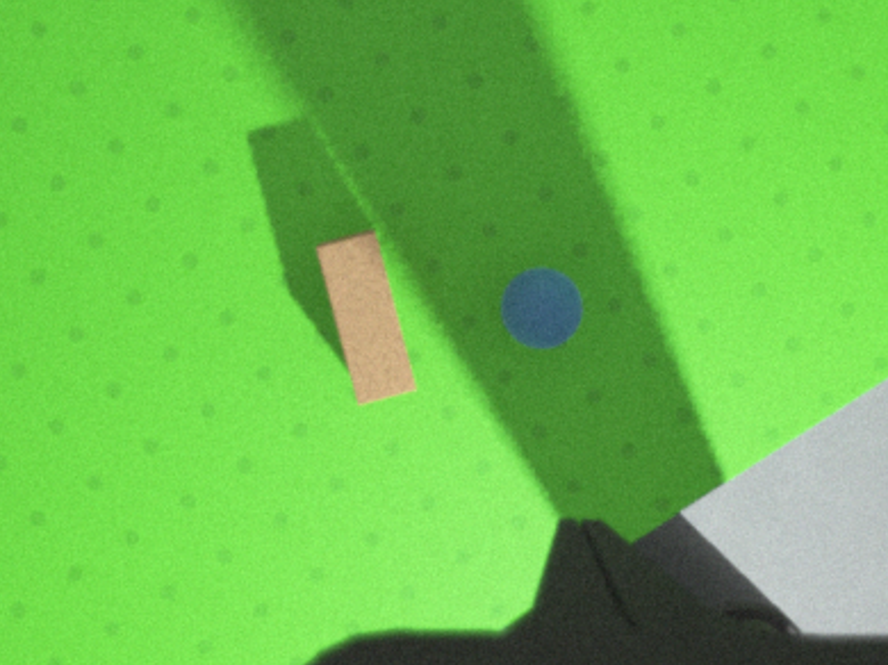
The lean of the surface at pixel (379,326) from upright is 90°.
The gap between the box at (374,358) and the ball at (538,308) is 5.4 centimeters.
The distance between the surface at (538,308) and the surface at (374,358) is 8.8 centimeters.
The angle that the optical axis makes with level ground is 81°.
